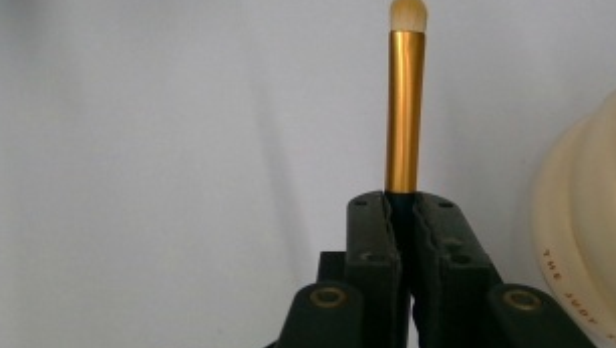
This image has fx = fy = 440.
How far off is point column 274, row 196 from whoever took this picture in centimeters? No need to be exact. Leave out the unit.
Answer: 19
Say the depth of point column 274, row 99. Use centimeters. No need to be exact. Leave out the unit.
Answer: 20
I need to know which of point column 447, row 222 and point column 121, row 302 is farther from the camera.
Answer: point column 121, row 302
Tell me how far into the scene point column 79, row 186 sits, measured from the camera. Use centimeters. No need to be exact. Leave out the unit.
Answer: 19
